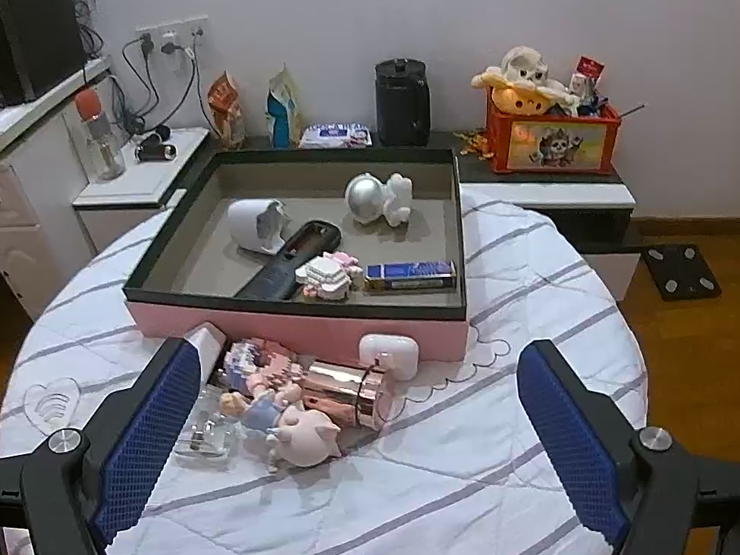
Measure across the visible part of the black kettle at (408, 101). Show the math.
True size ≈ 14.3 cm
Opposite edges: (375, 103), (430, 101)
Size in the image = √((430 - 375)² + (103 - 101)²) = 55 px
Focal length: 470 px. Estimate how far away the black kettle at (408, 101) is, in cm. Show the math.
Distance = focal length × true size / size in the image = 470 × 14.3 / 55 = 122.2 cm
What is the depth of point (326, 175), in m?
0.528
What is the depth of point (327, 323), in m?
0.336
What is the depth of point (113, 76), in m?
1.288
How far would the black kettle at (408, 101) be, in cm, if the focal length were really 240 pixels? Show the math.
Distance = focal length × true size / size in the image = 240 × 14.3 / 55 = 62.4 cm
